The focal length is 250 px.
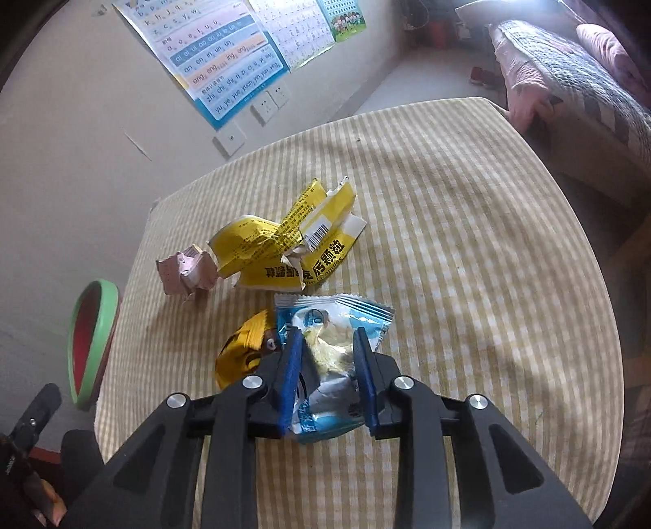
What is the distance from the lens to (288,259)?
15.1cm

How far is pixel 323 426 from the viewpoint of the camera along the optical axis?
9.4cm

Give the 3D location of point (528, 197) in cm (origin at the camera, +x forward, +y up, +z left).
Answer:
(14.1, 6.0, -15.9)

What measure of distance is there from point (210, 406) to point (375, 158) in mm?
227

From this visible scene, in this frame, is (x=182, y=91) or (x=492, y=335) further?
(x=182, y=91)

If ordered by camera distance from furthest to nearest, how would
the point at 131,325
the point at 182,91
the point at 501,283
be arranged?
the point at 182,91
the point at 131,325
the point at 501,283

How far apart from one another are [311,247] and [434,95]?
135.9 cm

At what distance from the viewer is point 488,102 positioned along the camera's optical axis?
20.2cm

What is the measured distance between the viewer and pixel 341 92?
95.0 cm

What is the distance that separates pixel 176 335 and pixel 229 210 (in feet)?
0.475

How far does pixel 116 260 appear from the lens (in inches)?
18.50

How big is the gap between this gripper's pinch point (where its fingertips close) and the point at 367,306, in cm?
3.0

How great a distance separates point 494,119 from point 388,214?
181 millimetres

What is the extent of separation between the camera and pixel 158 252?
288mm

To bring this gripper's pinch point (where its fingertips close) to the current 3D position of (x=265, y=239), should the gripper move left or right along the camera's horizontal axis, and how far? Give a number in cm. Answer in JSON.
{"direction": "left", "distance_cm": 4.0}

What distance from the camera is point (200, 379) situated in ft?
0.582

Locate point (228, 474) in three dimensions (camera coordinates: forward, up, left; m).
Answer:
(0.040, -0.045, 0.022)

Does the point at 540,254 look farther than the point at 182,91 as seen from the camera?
No

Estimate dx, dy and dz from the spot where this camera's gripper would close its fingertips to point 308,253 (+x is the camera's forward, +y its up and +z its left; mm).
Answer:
(26, 50, 12)

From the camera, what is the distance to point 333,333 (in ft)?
0.406

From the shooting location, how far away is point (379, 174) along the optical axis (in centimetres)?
20.3

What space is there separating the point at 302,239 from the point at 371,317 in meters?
0.060

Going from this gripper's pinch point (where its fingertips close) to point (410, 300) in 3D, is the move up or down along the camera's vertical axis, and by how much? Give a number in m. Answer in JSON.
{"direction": "up", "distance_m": 0.020}

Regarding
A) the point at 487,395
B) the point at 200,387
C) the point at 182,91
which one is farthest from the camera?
the point at 182,91

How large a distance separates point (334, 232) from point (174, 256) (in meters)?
0.149

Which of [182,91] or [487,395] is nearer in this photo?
[487,395]

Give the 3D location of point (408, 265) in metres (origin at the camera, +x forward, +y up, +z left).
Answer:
(0.158, 0.006, -0.054)
